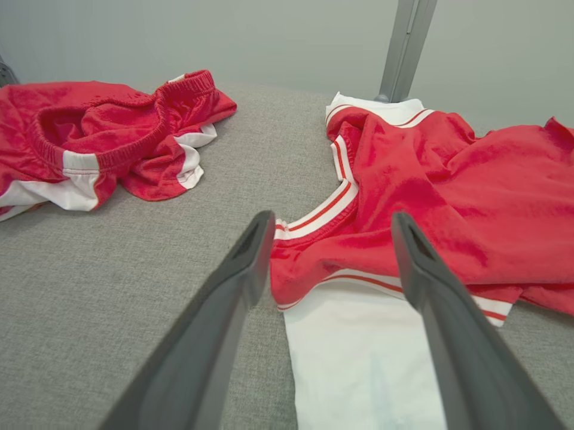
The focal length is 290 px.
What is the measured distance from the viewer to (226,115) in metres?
0.339

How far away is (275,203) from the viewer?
9.93 inches

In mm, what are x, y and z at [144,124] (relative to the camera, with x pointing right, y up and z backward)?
(-137, 88, -296)

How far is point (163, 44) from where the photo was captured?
70.5 cm

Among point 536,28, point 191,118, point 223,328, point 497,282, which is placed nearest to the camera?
point 223,328

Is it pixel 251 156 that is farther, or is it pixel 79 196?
pixel 251 156

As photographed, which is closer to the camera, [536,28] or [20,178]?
[20,178]

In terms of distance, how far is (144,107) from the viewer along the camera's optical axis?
12.28 inches

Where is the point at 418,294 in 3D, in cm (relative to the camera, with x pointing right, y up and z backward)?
(3.6, -2.2, -7.7)

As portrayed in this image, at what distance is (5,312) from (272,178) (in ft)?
0.680

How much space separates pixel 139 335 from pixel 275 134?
0.743 feet

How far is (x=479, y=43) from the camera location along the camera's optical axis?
1.890 feet

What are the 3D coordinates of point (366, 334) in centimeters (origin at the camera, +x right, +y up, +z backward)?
(5.0, -7.6, -18.1)

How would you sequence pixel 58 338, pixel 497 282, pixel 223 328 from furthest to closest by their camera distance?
pixel 58 338 > pixel 497 282 > pixel 223 328

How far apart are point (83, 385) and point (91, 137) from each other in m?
0.182

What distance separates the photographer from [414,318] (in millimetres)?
184

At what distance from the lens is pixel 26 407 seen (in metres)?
0.171

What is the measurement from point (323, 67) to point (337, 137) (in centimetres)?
49.3

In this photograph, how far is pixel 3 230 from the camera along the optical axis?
0.245 meters

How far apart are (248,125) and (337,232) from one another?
0.184m

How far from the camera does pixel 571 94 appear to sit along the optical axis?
0.605 meters

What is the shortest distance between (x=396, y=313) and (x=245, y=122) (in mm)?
262

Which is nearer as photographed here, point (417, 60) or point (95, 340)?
point (95, 340)
